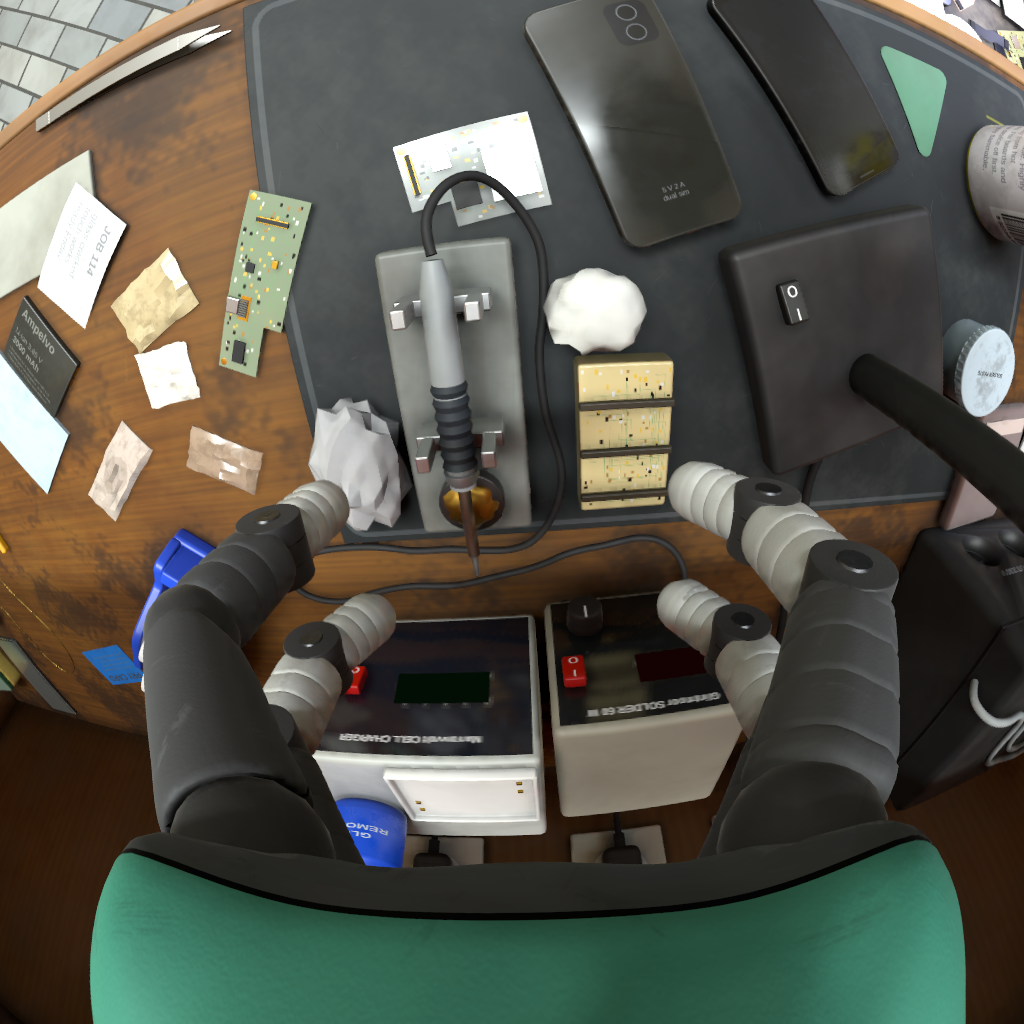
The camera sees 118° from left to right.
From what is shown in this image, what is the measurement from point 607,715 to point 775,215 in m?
0.263

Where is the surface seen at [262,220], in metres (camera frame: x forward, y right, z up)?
(0.184, -0.116, 0.136)

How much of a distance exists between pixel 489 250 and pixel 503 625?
0.219 meters

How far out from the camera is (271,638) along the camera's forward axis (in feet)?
1.140

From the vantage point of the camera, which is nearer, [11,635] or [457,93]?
[457,93]

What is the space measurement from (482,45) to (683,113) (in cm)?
9.1

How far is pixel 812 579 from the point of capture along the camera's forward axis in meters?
0.072

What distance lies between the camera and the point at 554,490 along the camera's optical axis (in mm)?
271

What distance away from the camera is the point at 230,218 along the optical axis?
0.186m

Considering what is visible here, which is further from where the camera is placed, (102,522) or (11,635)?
(11,635)

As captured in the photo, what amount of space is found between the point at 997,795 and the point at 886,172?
61.8cm

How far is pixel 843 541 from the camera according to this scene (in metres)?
0.078

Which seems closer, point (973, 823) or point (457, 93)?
point (457, 93)

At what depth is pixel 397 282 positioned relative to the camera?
0.646ft

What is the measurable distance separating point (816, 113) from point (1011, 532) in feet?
1.195

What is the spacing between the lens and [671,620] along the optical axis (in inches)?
5.25

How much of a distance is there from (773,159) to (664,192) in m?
0.064

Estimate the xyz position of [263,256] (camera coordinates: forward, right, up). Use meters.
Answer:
(0.195, -0.119, 0.122)

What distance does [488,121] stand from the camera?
16.6 centimetres

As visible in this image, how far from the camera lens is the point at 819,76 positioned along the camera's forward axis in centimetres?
13.4

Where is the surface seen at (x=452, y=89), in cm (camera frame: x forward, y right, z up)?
(15.7, -2.5, 18.1)

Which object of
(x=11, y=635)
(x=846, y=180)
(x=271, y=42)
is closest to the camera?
(x=271, y=42)

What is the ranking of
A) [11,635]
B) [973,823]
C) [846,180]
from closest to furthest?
[846,180]
[973,823]
[11,635]
